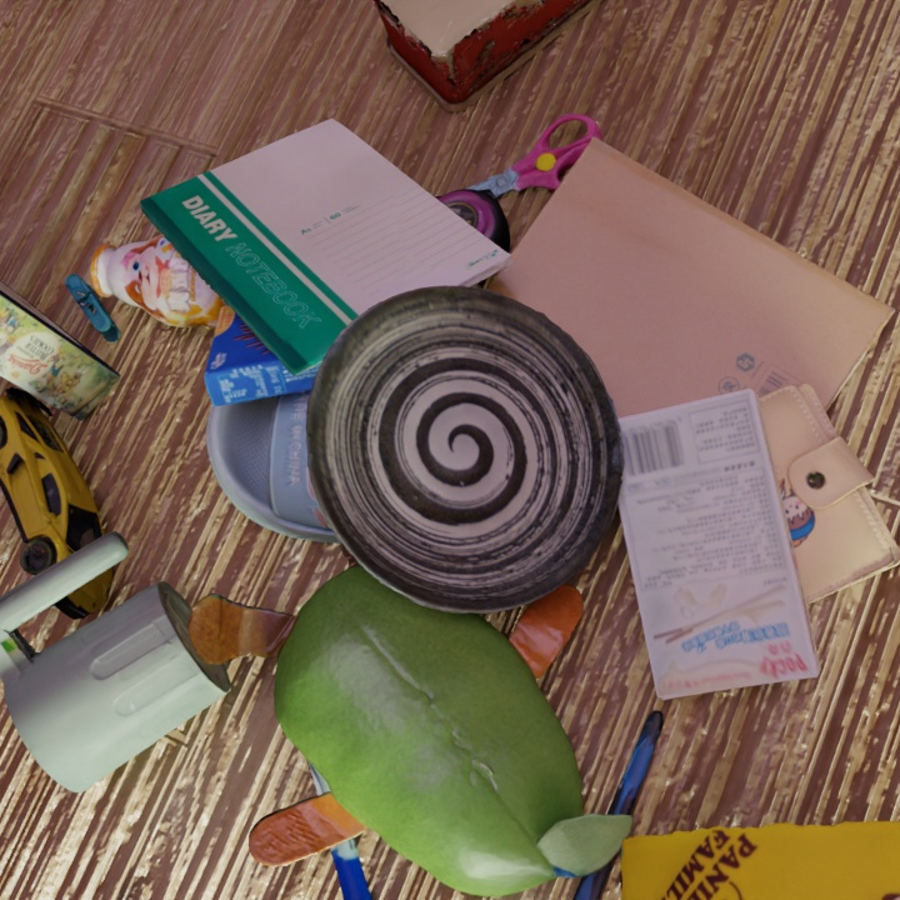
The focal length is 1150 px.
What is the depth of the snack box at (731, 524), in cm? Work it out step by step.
Edges: (680, 404), (739, 687)
Real size ~ 15.8 cm
Size in pixels = sqrt((739 - 680)**2 + (687 - 404)**2) = 289 px
Distance = focal length * real size / size in pixels = 1150 * 15.8 / 289 = 62.9 cm
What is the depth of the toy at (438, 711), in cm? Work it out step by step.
Edges: (189, 622), (579, 622)
Real size ~ 21.0 cm
Size in pixels = 579 - 189 = 390 px
Distance = focal length * real size / size in pixels = 1150 * 21.0 / 390 = 61.9 cm
